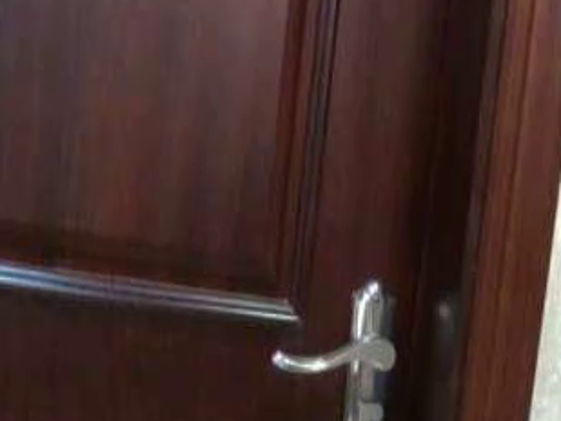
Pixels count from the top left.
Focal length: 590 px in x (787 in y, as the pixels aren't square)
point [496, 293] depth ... 48cm.
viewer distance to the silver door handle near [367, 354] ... 54cm.
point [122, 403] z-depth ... 55cm.
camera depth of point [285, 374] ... 57cm.
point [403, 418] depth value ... 56cm.
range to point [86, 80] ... 56cm.
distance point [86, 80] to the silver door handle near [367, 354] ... 31cm.
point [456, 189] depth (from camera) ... 53cm.
